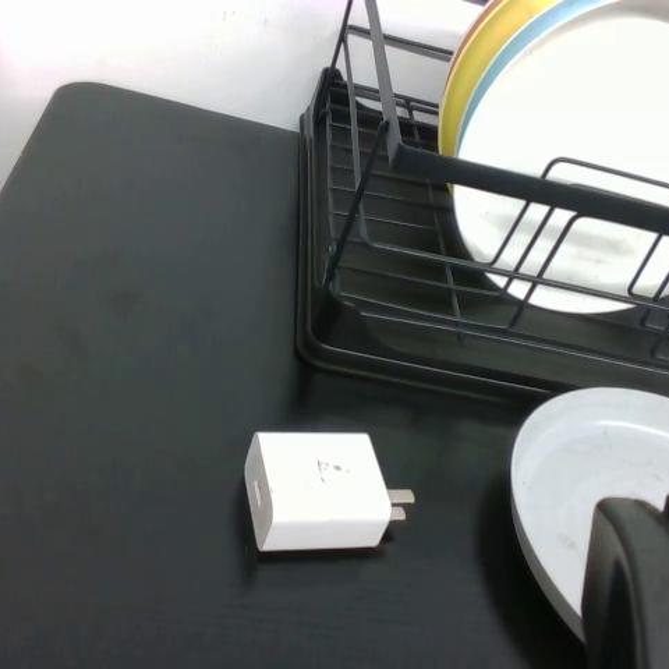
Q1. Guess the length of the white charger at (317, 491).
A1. 7.5 cm

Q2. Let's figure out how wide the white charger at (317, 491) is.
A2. 5.2 cm

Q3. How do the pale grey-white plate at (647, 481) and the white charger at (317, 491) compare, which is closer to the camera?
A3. The white charger

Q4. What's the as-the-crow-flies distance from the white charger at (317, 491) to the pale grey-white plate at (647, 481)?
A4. 20.4 cm

